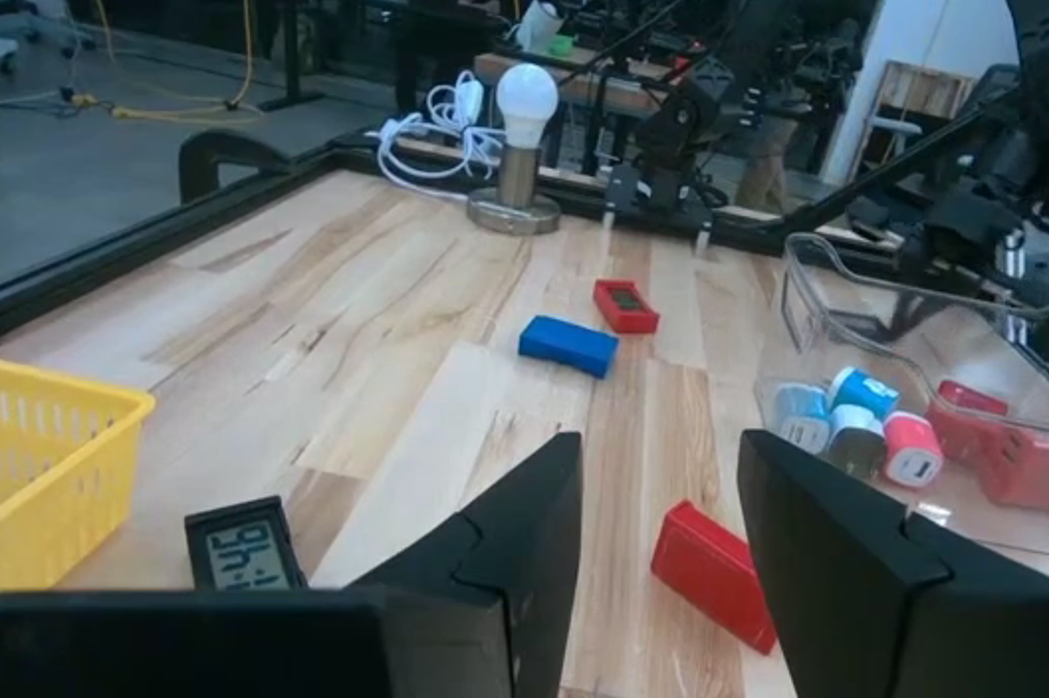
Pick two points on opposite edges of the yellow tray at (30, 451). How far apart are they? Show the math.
Actual span: about 7.3 cm
Opposite edges: (64, 375), (64, 576)
Apparent span = 576 - 375 = 201 px
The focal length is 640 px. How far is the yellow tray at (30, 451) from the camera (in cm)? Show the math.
Distance = focal length * actual span / apparent span = 640 * 7.3 / 201 = 23.2 cm
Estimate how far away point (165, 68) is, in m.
4.483
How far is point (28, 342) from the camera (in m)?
0.353
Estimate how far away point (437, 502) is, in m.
0.306
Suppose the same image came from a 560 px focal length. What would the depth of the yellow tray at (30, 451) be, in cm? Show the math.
Distance = focal length * actual span / apparent span = 560 * 7.3 / 201 = 20.3 cm
